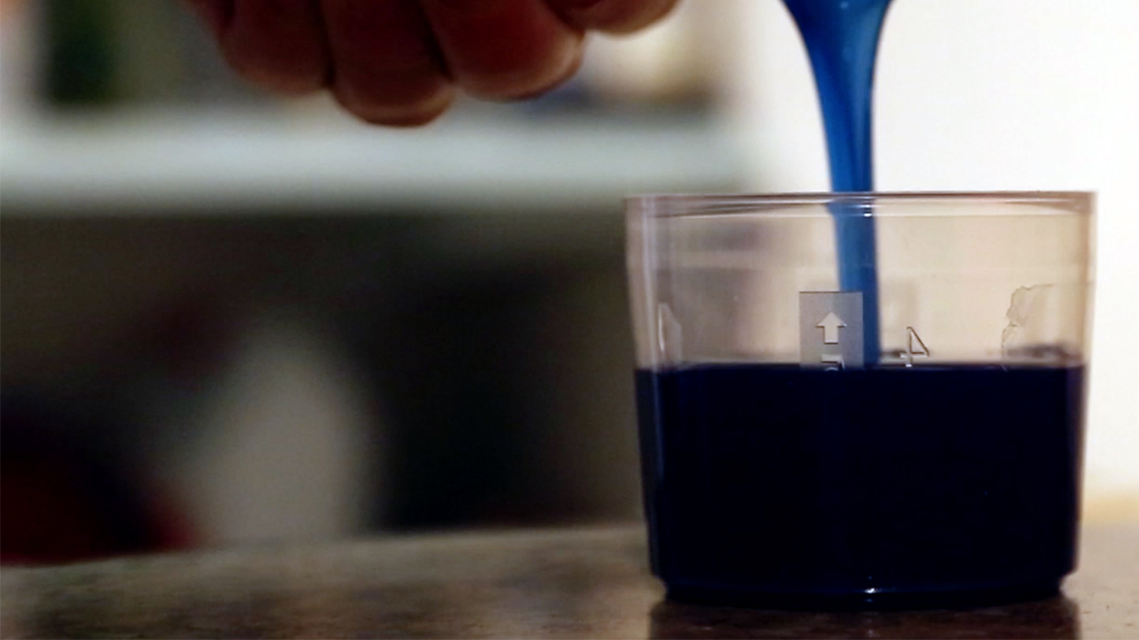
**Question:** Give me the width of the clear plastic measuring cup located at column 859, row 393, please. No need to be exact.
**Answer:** 0.07 metres

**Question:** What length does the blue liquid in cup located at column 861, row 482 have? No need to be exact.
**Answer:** 0.06 metres

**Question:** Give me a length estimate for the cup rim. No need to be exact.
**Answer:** 0.07 metres

